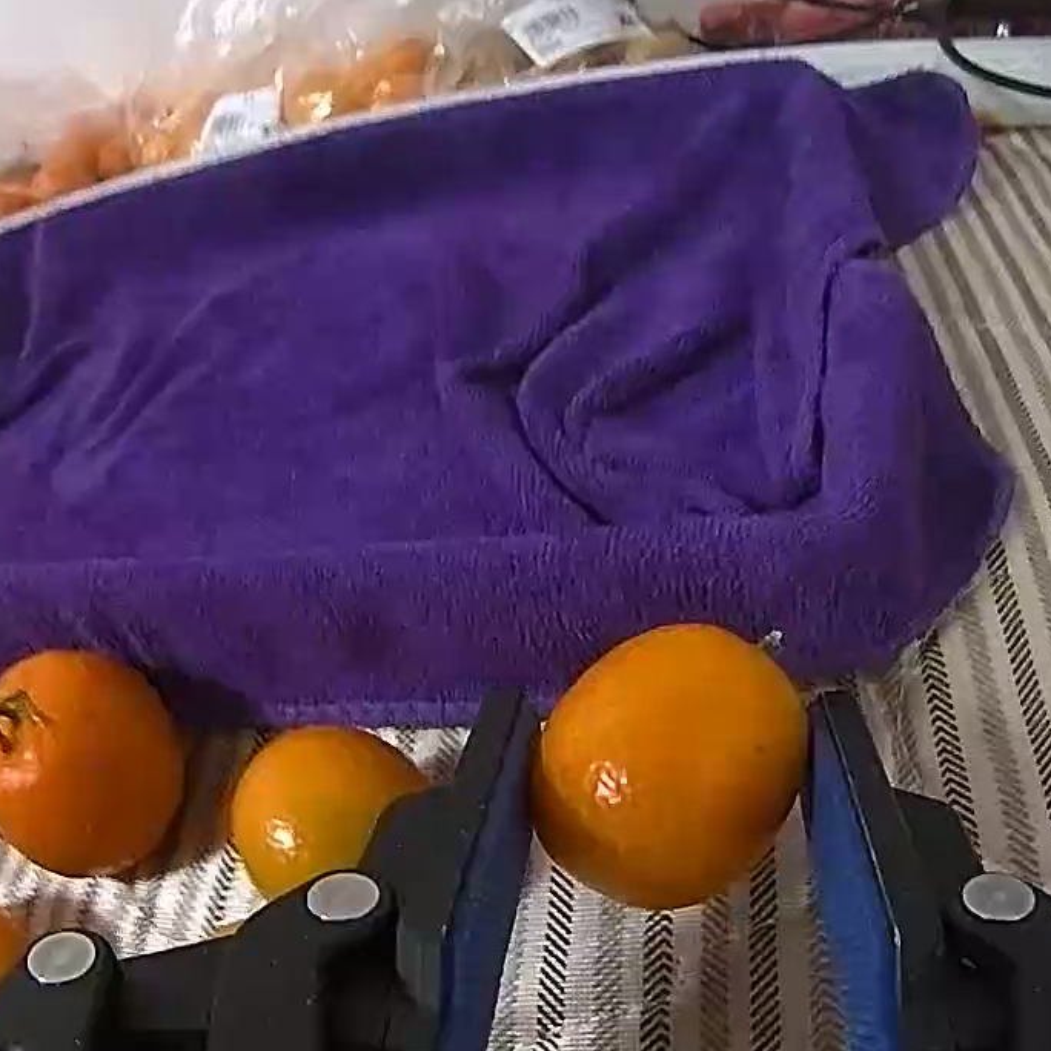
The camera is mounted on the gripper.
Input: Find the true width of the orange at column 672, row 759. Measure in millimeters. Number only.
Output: 30
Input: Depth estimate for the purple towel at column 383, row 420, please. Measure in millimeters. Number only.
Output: 226
